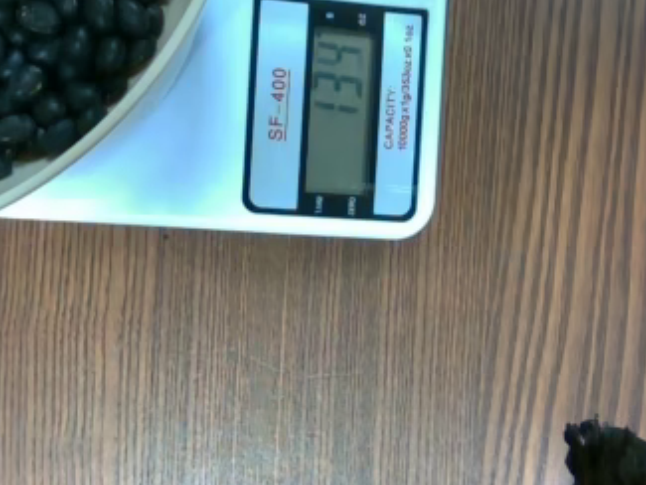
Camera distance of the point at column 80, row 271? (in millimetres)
215 mm
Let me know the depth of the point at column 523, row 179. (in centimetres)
22.6 cm
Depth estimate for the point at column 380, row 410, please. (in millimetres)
227 mm
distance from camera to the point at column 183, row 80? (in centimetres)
19.2 cm
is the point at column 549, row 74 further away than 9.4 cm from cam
yes
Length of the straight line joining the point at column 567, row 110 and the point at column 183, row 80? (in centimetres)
13.1 cm
